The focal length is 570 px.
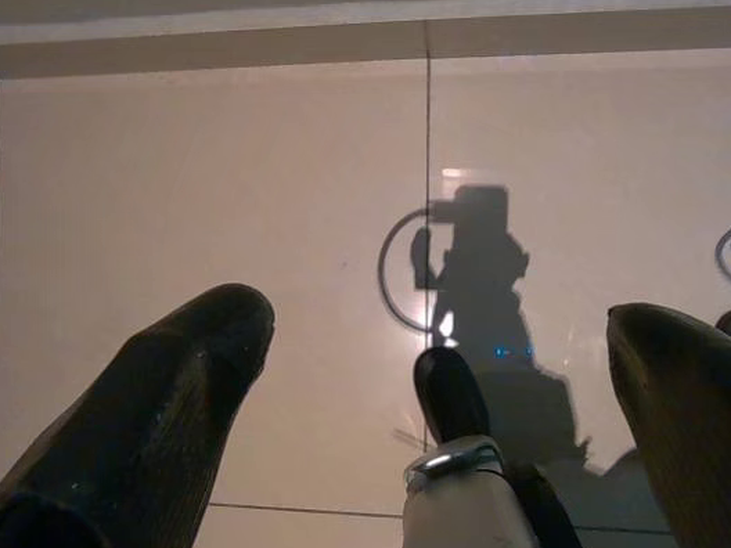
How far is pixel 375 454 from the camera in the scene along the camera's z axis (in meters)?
0.692

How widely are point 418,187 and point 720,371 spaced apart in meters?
0.615

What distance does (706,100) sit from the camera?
0.615 metres

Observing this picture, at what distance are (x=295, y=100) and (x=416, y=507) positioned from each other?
53.4 cm

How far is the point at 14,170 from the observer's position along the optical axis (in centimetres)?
79.1

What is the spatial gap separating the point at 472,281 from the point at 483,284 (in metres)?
0.013

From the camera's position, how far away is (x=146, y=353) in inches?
2.92

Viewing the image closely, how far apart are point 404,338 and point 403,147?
230mm

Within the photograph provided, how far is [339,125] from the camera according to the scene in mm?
691

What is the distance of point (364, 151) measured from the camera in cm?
68.7

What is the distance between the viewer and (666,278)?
2.061ft

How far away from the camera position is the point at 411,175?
67.8cm

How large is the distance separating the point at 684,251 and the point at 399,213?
0.328m

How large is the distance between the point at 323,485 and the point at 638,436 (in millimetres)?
662

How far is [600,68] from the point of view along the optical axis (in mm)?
634

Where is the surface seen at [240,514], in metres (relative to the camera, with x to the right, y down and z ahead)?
(-0.160, 0.307, 0.729)

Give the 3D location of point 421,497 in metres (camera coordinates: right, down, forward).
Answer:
(0.031, 0.122, 0.309)

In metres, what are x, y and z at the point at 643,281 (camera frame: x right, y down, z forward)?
(0.316, 0.009, 0.633)
